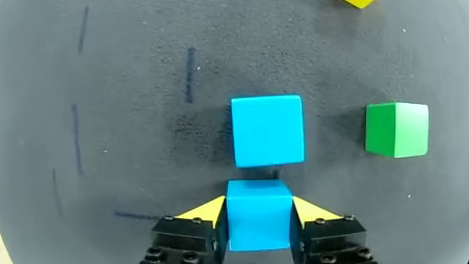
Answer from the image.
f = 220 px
A list of the two items meant to run from left to right was accidentally written right to left. Which item heads that mistaken list, the blue cube near <267, 123> or the green cube near <397, 127>?
the green cube
Suppose a hand passes sideways just in front of the lens, blocking the blue cube near <267, 123> later than the green cube near <397, 127>. From which side, left or right, did it enter?
right
